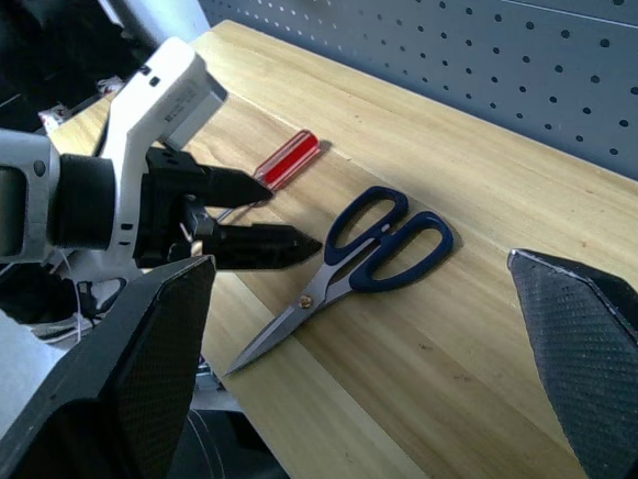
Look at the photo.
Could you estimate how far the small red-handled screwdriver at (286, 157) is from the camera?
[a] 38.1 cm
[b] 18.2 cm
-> [a]
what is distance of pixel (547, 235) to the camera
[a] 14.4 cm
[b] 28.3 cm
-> [b]
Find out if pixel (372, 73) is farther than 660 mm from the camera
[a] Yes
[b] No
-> [b]
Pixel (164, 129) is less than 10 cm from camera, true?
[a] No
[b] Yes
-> [a]
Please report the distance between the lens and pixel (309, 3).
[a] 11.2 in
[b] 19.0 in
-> [b]
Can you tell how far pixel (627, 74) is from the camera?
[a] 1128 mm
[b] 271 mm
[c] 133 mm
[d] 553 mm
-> [b]
